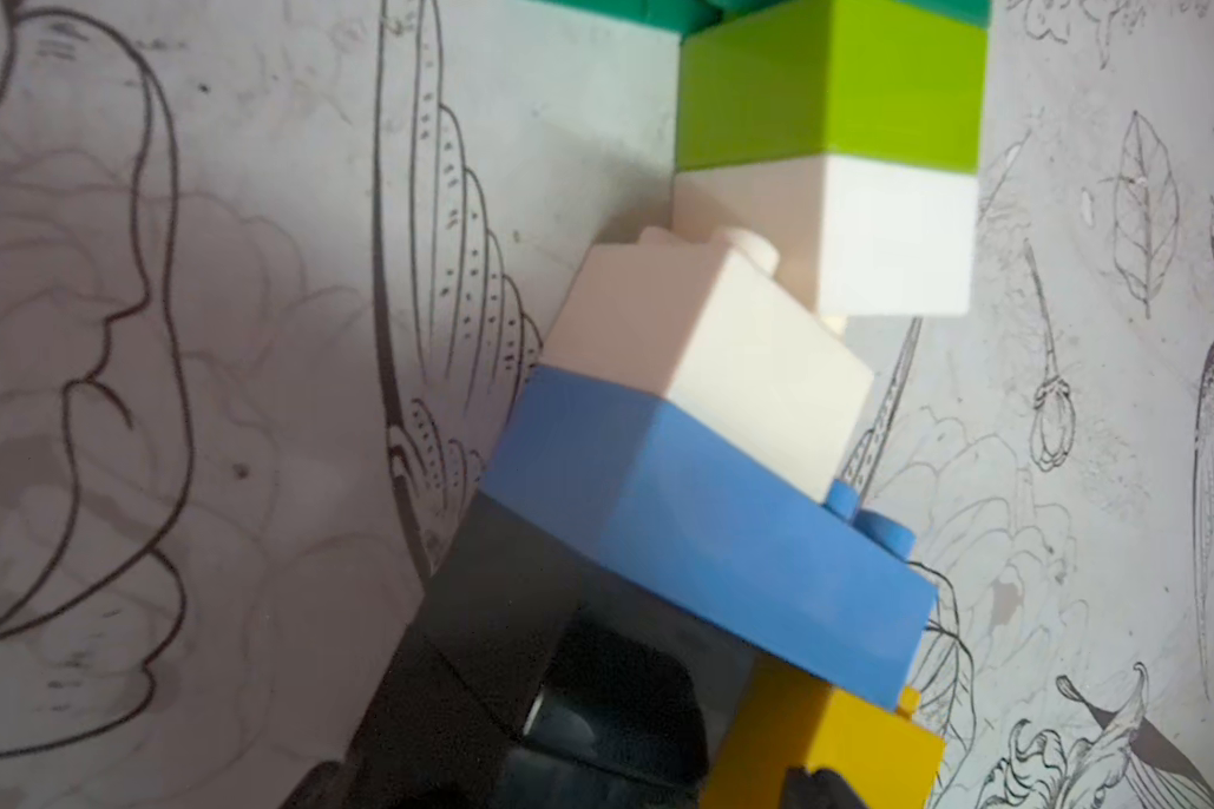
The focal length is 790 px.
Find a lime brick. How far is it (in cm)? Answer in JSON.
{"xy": [844, 72], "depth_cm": 10.1}
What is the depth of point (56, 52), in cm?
8.4
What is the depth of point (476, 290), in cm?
11.2
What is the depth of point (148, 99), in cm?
8.9
